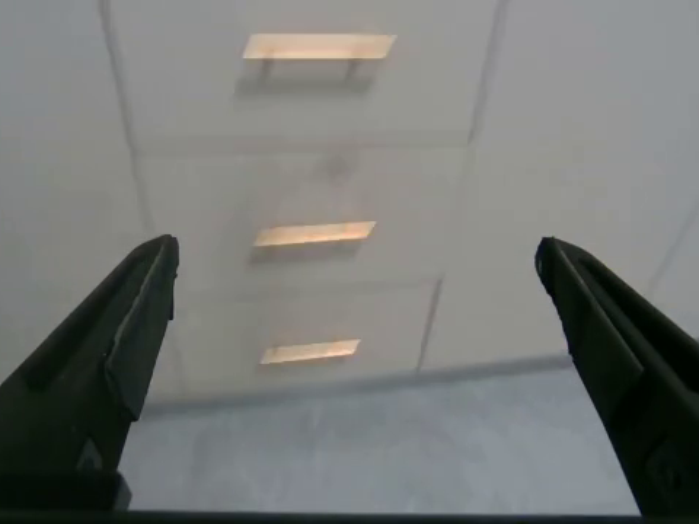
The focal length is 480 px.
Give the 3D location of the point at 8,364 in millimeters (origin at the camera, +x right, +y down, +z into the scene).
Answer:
(-516, 155, 690)

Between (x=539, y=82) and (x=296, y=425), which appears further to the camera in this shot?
(x=296, y=425)

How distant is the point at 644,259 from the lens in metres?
0.909

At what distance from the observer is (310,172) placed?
24.49 inches

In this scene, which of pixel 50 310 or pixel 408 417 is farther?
pixel 408 417

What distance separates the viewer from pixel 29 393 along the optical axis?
0.080m

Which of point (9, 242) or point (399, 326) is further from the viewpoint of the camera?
point (399, 326)

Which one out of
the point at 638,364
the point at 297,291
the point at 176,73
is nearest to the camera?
the point at 638,364

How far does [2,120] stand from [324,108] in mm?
355

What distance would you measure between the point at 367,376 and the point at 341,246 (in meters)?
0.335

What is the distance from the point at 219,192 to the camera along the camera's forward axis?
605 mm

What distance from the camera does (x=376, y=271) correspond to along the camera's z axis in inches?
29.71

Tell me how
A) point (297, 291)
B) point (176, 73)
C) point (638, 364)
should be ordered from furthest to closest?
point (297, 291) > point (176, 73) > point (638, 364)

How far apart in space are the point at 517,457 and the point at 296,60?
769 millimetres

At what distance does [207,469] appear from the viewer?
77.6cm

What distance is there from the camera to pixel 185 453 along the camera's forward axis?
79.2cm

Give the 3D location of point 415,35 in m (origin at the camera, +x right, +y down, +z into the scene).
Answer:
(0.077, -0.263, 0.554)

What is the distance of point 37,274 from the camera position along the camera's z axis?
60.9 cm

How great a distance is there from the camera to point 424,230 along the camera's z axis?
2.395ft

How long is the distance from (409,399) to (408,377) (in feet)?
0.156

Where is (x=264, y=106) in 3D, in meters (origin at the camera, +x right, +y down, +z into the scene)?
(-0.100, -0.183, 0.554)

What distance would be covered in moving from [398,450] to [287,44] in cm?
68.6

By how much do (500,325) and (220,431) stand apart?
1.818ft
